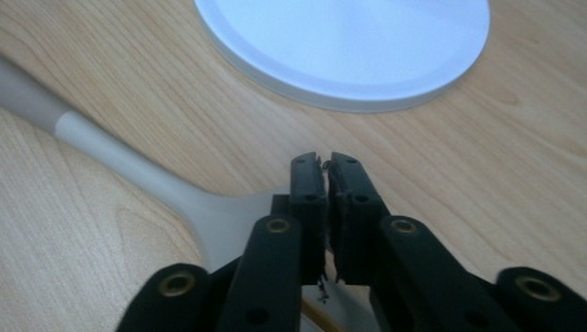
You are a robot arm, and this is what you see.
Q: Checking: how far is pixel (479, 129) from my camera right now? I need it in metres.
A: 0.183
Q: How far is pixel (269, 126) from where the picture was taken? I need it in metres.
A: 0.168
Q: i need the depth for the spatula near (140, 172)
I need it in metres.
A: 0.147
